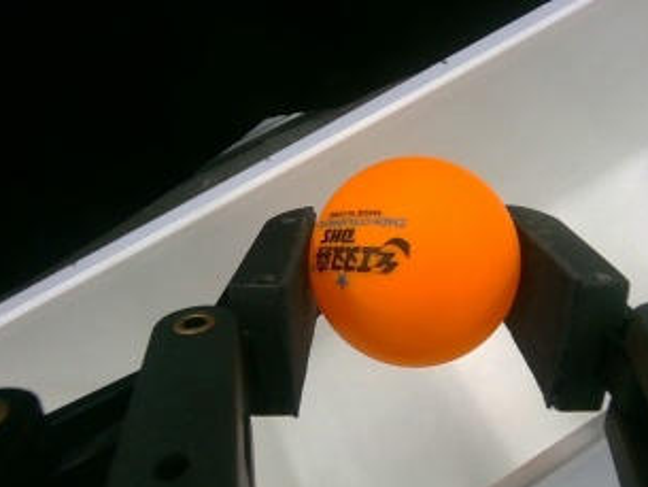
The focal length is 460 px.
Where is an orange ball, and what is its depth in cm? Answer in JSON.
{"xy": [415, 245], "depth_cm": 8.0}
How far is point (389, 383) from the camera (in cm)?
19.1
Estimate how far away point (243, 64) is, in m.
1.024
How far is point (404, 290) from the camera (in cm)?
7.9
